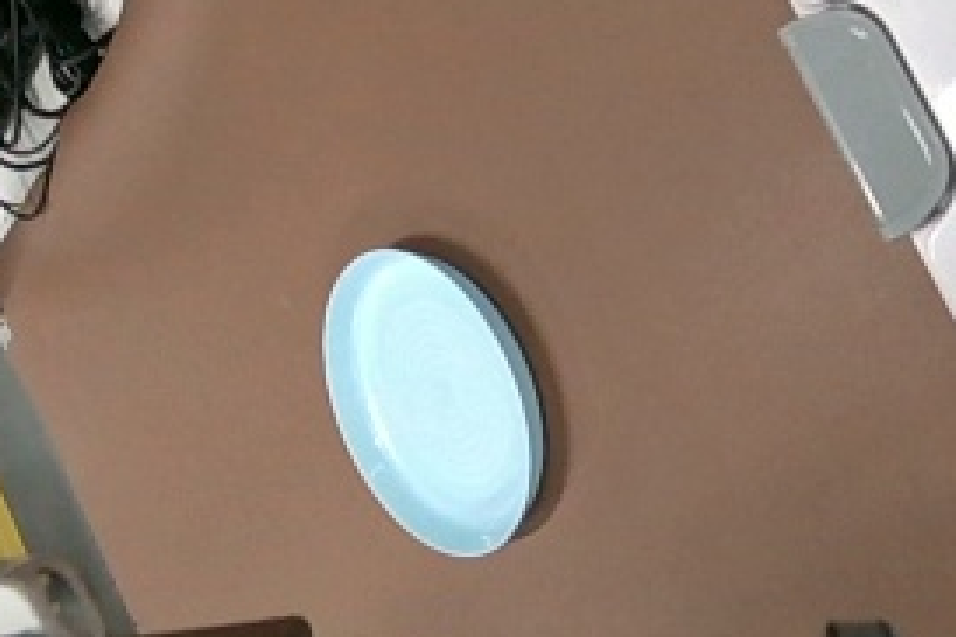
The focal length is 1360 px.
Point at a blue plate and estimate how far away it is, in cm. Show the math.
Pixel: (432, 397)
Endpoints: (385, 250), (485, 549)
Apparent span = sqrt((485 - 385)**2 + (549 - 250)**2) = 315 px
Actual span ~ 18.0 cm
Distance from the camera = focal length * actual span / apparent span = 1360 * 18.0 / 315 = 77.7 cm
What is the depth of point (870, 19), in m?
0.35
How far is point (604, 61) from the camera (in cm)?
64.0
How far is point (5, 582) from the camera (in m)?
0.15
